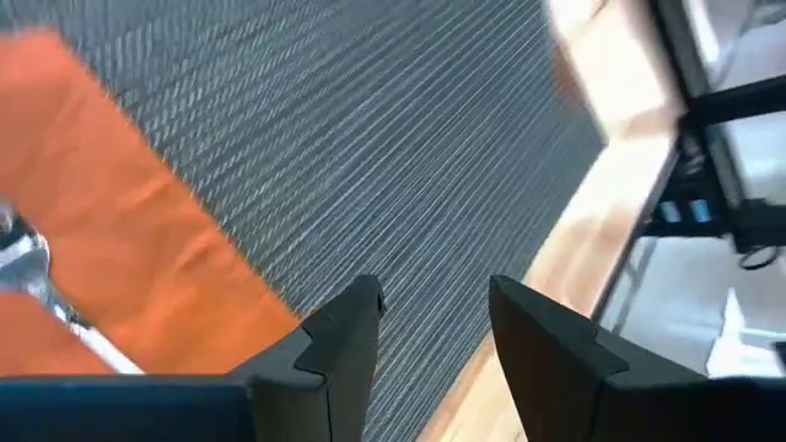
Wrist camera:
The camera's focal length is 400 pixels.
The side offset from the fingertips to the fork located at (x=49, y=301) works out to 16 centimeters left.
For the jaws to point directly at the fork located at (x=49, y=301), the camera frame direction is down.
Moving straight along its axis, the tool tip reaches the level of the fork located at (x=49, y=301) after 5 centimeters.
